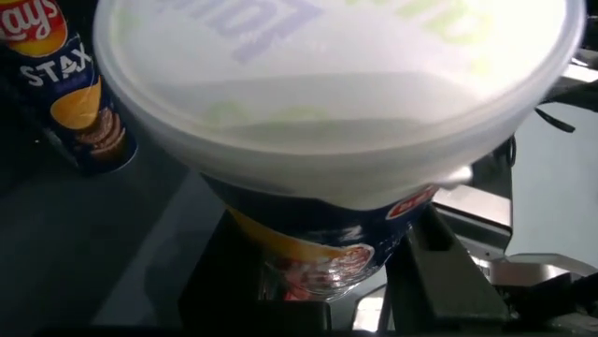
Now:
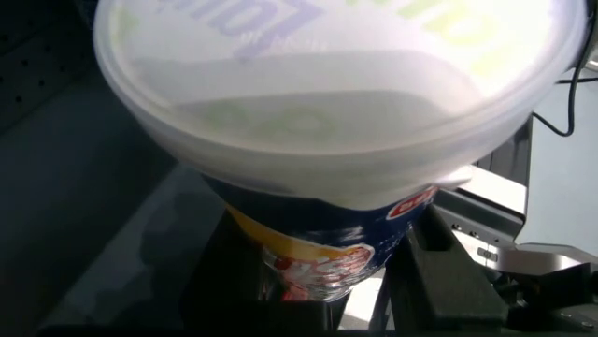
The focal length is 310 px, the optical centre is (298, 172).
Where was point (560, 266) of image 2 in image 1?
[547, 276]
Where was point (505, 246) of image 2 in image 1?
[496, 259]
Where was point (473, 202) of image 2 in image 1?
[460, 218]
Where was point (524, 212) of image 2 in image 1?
[510, 224]
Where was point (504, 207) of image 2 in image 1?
[490, 220]
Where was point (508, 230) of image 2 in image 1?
[497, 243]
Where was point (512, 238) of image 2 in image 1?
[502, 250]
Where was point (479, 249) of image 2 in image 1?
hidden
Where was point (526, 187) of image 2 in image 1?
[510, 200]
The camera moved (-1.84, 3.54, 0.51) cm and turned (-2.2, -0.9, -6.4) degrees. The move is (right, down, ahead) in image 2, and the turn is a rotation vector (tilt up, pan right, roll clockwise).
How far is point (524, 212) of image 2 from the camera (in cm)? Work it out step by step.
Same point in image 1: (510, 224)
Lens distortion: small
Without the rotation = (510, 224) rotated by (2.2, 0.9, 6.4) degrees = (509, 236)
Disparity in y = 236 - 212 = 24 px
Pixels from centre = 236 - 172 = 64 px
Depth = (focal length * move down - pixels from centre * move ahead) / disparity = (310 * 3.54 - 64 * 0.51) / 24 = (1097.4 - 32.64) / 24 = 1064.76 / 24 = 44.4 cm
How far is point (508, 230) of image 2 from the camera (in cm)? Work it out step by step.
Same point in image 1: (497, 243)
Lens distortion: small
Without the rotation = (497, 243) rotated by (2.2, 0.9, 6.4) degrees = (493, 253)
Disparity in y = 253 - 230 = 23 px
Pixels from centre = 253 - 172 = 81 px
Depth = (focal length * move down - pixels from centre * move ahead) / disparity = (310 * 3.54 - 81 * 0.51) / 23 = (1097.4 - 41.31) / 23 = 1056.09 / 23 = 45.9 cm
